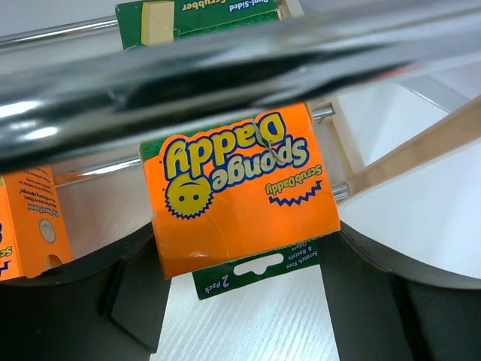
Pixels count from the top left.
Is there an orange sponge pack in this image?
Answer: Yes.
